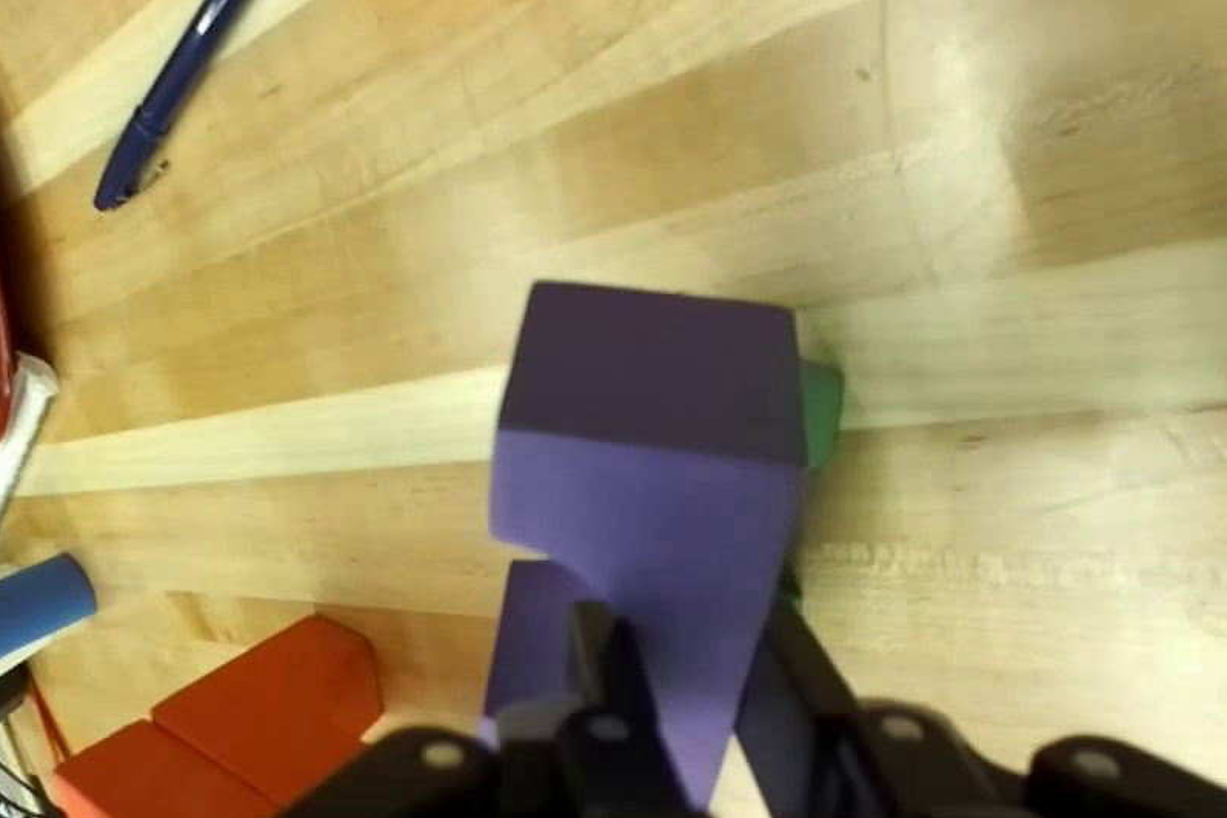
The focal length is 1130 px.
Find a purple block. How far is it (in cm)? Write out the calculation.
Pixel: (648, 439)
Edges: (492, 514), (780, 562)
Size in pixels = sqrt((780 - 492)^2 + (562 - 514)^2) = 292 px
Physical size: about 4.0 cm
Distance = focal length * physical size / size in pixels = 1130 * 4.0 / 292 = 15.5 cm
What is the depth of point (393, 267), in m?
0.32
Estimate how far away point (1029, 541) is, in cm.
21.7
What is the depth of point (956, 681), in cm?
24.2
